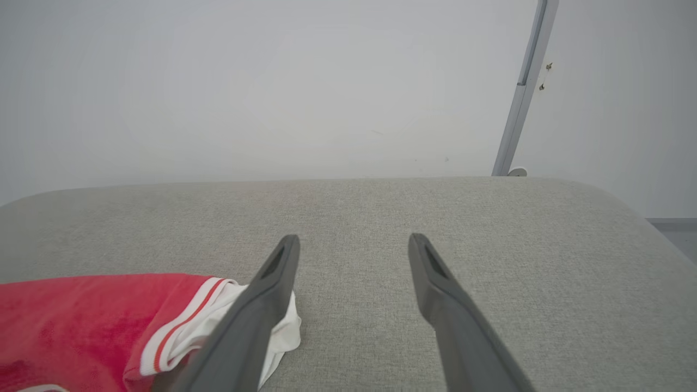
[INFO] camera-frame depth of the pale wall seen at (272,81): 20.0 in
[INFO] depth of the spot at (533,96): 21.9 in
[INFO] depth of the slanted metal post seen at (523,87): 21.2 in
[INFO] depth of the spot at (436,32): 18.0 in
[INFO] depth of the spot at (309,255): 11.5 in
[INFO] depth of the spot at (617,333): 8.3 in
